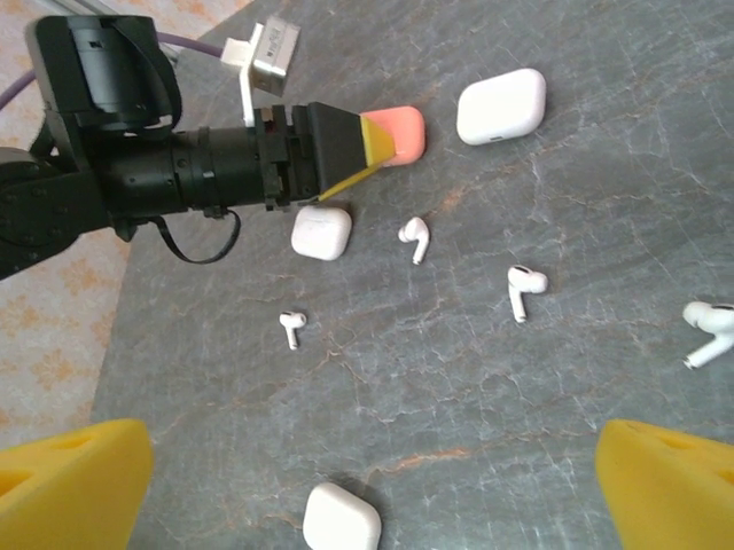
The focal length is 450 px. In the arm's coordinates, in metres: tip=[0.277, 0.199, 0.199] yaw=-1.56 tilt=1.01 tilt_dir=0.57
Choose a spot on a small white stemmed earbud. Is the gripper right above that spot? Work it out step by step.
Small white stemmed earbud: pixel (715, 320)
Spot straight below the gripper: (607, 434)
Error right in the image ≈ 0.057 m
Error up in the image ≈ 0.048 m
Image right, in the arm's axes = (cos(yaw), sin(yaw)) = (cos(-1.56), sin(-1.56)) = (0.011, -1.000)
Image up, in the arm's axes = (-sin(yaw), cos(yaw)) = (1.000, 0.011)
Move = error right * image right + error up * image up = 0.057 * (0.011, -1.000) + 0.048 * (1.000, 0.011) = (0.049, -0.056) m
Target = tip + move = (0.277, 0.199) + (0.049, -0.056) = (0.326, 0.143) m
Length of the move = sqrt(0.049^2 + (-0.056)^2) = 0.074 m
Lined up (within 0.02 m)? 0.074 >= 0.02, so no
